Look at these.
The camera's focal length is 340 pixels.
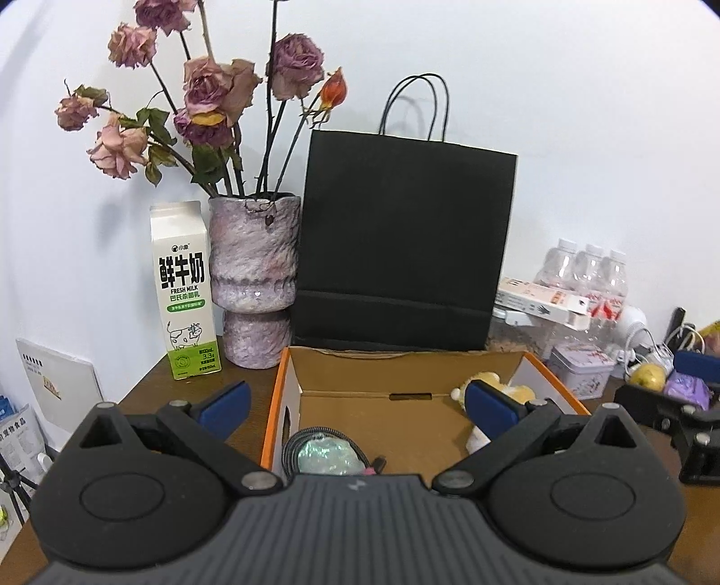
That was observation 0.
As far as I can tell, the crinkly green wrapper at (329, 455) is twenty-six centimetres from the camera.
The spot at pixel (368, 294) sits forty-two centimetres from the camera.
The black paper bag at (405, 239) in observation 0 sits thirty-nine centimetres from the camera.
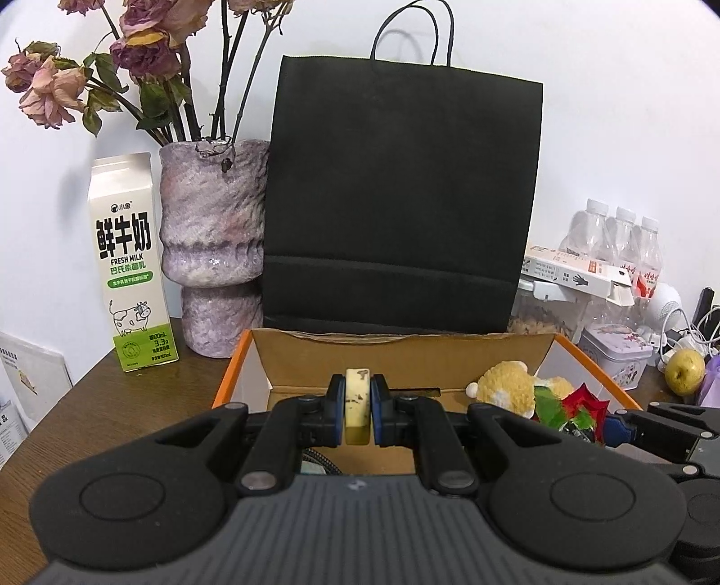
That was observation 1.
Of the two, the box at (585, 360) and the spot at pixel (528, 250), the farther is the spot at pixel (528, 250).
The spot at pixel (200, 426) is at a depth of eight centimetres.
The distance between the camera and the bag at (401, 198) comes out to twenty-nine centimetres.
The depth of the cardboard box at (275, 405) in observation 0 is twenty-nine centimetres.
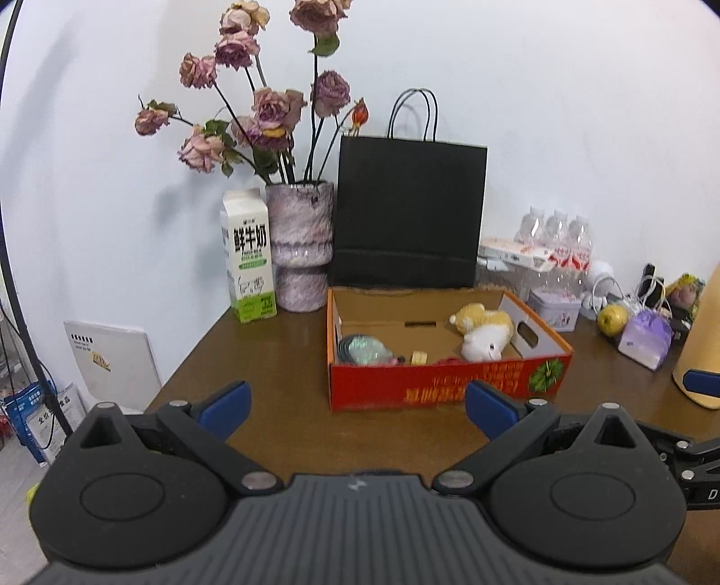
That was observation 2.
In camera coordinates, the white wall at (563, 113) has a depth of fifty-four centimetres.
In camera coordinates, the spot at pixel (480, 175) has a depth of fifty-one centimetres.
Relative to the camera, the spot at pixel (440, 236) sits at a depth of fifty-six centimetres.
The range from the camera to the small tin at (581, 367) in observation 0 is forty-one centimetres.
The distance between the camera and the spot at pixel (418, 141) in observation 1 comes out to twenty-seven centimetres.
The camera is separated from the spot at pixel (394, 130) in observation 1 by twenty-seven centimetres.
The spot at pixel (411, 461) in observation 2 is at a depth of thirty-two centimetres.
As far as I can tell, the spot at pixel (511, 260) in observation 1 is thirty centimetres from the camera.
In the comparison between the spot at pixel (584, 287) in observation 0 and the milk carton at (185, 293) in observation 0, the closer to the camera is the milk carton at (185, 293) in observation 0.
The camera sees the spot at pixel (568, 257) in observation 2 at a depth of sixty-two centimetres.
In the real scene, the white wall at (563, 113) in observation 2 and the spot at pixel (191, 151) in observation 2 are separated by seventy-two centimetres, point to point.
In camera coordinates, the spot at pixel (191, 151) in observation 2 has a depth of forty-one centimetres.
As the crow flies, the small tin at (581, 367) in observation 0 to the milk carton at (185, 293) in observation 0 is fifty-six centimetres.
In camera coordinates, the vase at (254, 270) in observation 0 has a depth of forty centimetres.
